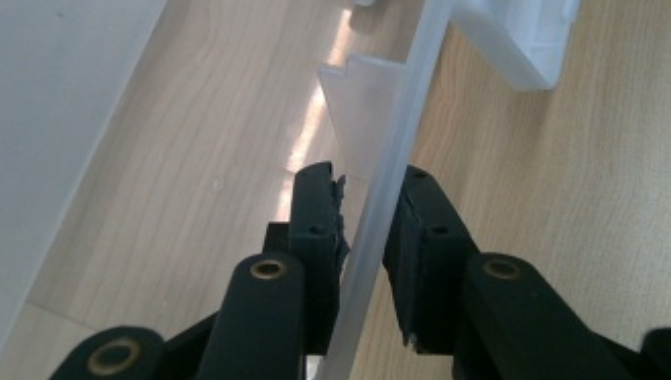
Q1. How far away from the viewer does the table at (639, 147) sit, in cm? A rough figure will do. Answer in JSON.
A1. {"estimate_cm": 18}

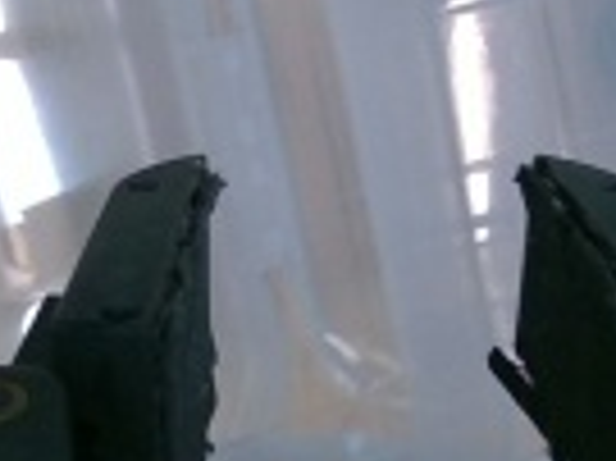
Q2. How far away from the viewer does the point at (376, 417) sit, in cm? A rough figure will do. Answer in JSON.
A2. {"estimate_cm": 34}

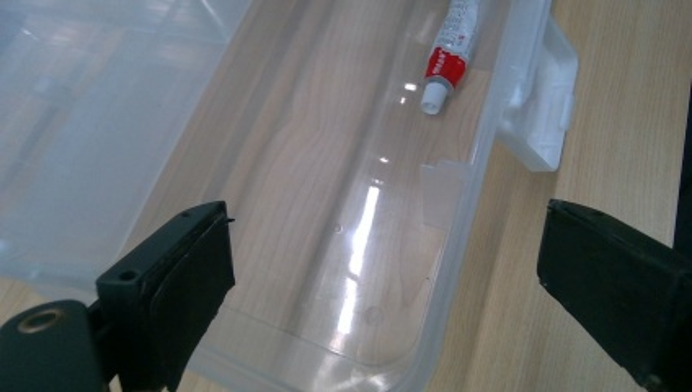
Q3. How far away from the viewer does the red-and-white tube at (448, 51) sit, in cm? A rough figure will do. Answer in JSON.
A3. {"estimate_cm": 24}

